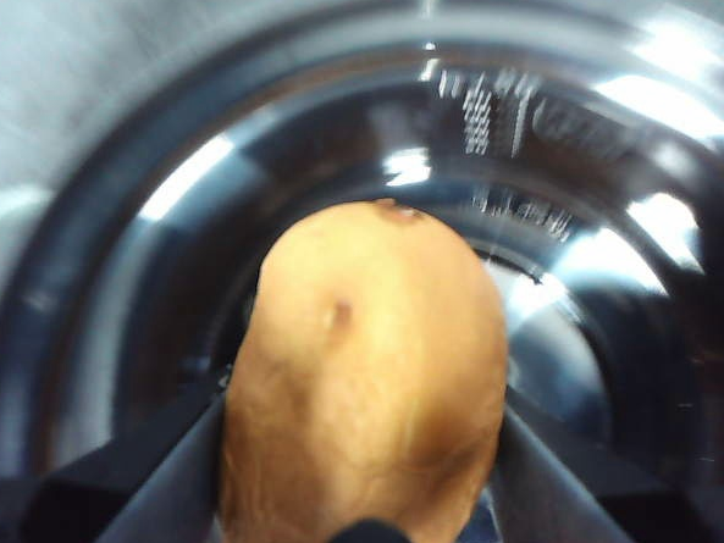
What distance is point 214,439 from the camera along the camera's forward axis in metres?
0.105

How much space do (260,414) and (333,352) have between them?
1.8 cm

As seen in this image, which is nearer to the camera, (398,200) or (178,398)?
(178,398)

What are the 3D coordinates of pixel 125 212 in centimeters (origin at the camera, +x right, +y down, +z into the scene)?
(-7.6, -1.9, 17.8)

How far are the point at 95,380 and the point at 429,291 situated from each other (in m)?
0.131

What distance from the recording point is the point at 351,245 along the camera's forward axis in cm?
9.5

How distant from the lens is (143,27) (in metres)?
0.330

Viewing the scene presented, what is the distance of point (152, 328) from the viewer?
0.190m

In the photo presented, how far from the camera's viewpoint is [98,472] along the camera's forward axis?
0.080m

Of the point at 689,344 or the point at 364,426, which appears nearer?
the point at 364,426

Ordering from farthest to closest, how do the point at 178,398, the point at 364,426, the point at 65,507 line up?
the point at 178,398 → the point at 364,426 → the point at 65,507

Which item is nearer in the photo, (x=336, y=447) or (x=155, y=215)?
(x=336, y=447)

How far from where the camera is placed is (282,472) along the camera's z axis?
0.089 metres

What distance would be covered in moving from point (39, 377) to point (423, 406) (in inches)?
5.17

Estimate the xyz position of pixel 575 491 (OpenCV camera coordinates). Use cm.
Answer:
(3.2, 3.3, 8.2)

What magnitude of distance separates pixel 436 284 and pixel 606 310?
0.135 m

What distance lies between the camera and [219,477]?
4.24 inches

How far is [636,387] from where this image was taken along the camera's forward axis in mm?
196

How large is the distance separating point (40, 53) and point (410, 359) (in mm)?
360

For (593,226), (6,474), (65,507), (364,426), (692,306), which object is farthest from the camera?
(593,226)

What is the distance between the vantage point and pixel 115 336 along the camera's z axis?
18.0 centimetres

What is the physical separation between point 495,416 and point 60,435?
131 millimetres

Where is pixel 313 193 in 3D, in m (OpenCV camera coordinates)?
(-0.019, -0.030, 0.210)
